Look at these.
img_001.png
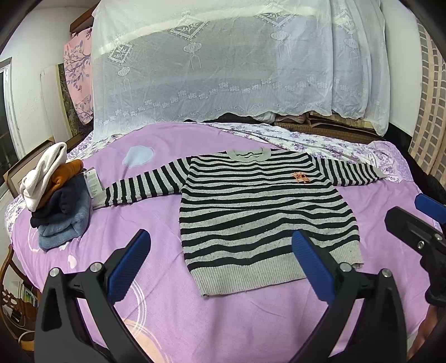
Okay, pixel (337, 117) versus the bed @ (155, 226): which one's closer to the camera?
The bed @ (155, 226).
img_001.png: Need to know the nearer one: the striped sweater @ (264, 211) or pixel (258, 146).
The striped sweater @ (264, 211).
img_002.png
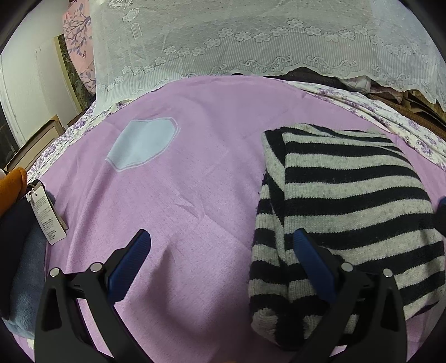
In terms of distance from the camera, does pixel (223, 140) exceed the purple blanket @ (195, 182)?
Yes.
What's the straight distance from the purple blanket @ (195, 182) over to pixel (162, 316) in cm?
14.0 cm.
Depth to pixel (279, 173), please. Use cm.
13.2 cm.
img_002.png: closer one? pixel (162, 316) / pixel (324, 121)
Pixel (162, 316).
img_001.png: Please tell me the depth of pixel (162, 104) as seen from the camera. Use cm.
87.9 cm.
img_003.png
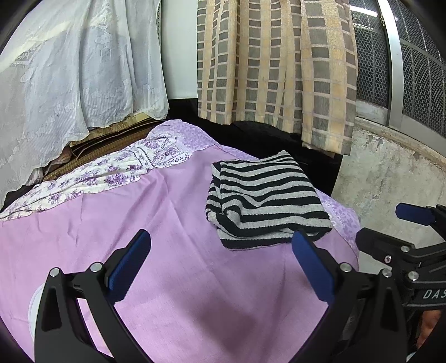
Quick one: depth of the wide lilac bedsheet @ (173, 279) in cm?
21.3 cm.
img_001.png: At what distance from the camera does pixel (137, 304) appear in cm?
20.2 cm.
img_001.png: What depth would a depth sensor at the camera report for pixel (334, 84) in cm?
59.4 cm.
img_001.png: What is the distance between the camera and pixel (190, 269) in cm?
26.1 cm.
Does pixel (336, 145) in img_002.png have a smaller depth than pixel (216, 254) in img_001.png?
Yes.
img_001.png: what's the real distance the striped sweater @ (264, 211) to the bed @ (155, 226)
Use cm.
23.1 cm.
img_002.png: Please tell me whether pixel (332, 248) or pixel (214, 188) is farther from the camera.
Pixel (214, 188).
